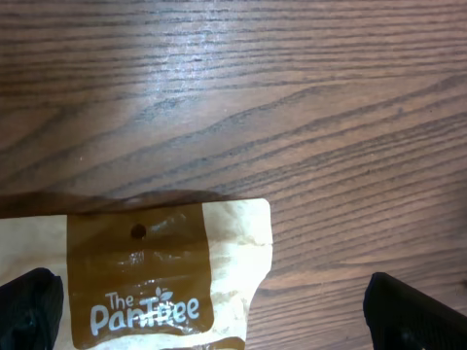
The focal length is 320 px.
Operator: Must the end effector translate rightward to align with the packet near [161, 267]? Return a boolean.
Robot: False
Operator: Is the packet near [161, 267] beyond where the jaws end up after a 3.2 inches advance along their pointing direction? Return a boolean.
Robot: False
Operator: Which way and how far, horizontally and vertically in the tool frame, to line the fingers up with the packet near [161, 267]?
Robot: Left 0.9 inches / down 1.5 inches
